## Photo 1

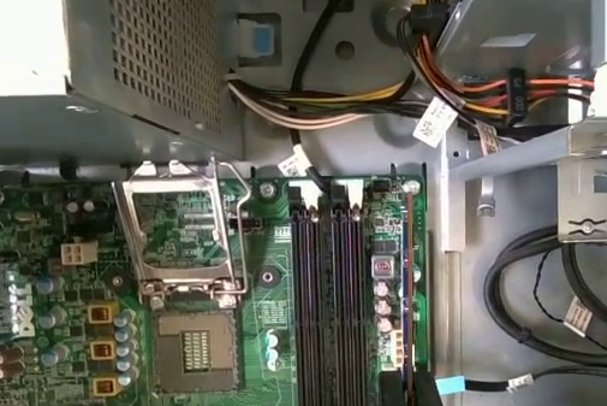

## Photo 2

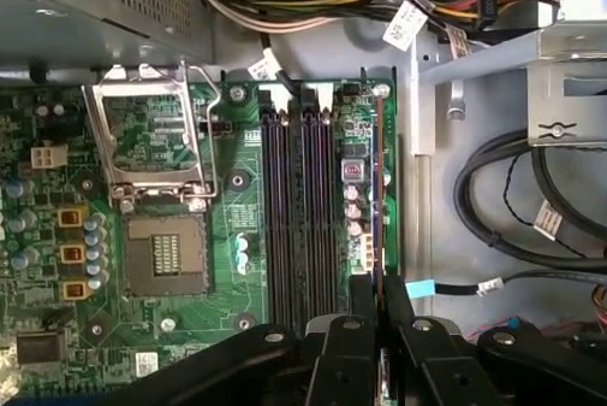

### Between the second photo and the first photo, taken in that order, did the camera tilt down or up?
up

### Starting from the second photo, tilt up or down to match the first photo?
up

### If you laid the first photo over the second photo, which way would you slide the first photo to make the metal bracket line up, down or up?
up

